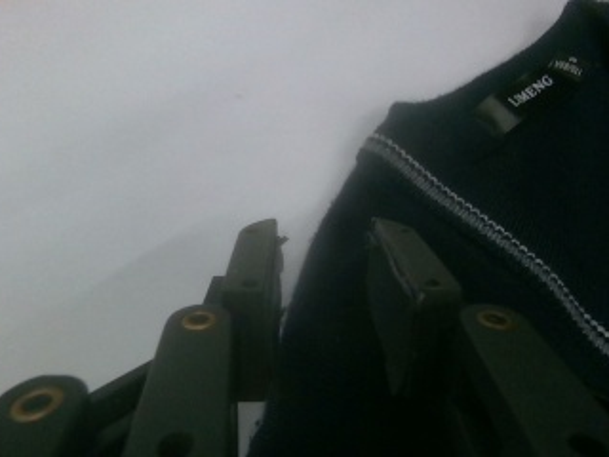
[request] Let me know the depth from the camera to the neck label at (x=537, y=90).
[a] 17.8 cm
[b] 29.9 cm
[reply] a
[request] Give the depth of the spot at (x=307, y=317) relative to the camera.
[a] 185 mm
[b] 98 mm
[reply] b
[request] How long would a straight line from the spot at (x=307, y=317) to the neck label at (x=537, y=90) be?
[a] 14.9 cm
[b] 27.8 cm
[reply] a
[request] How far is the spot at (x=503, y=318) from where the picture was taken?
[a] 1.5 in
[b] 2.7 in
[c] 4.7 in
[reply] b
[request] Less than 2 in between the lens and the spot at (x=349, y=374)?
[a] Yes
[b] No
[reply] b
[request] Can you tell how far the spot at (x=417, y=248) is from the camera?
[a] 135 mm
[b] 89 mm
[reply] b
